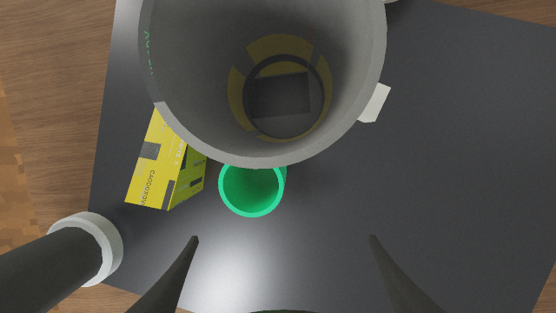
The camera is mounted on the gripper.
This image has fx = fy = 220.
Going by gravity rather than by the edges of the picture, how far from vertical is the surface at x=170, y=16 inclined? 0°
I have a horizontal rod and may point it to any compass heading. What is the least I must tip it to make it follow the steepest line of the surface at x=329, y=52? 89°
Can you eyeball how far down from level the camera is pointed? 81°
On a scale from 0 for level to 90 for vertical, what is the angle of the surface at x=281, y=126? 0°
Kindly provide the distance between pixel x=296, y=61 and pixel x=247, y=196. 0.143 metres
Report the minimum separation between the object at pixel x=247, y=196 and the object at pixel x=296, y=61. 0.005 metres
